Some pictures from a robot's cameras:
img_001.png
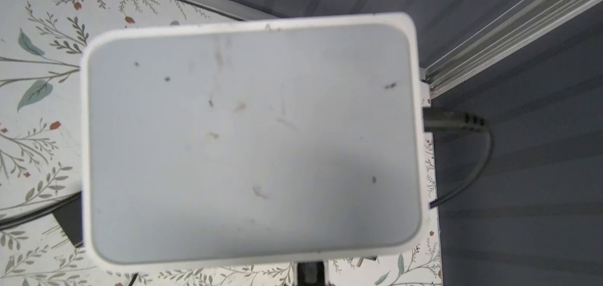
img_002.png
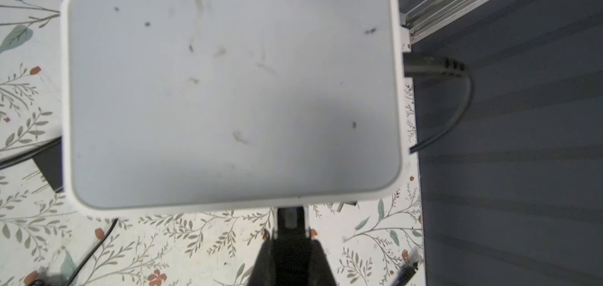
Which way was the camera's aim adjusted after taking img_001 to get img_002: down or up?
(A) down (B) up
(A)
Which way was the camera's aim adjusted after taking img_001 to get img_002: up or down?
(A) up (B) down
(B)
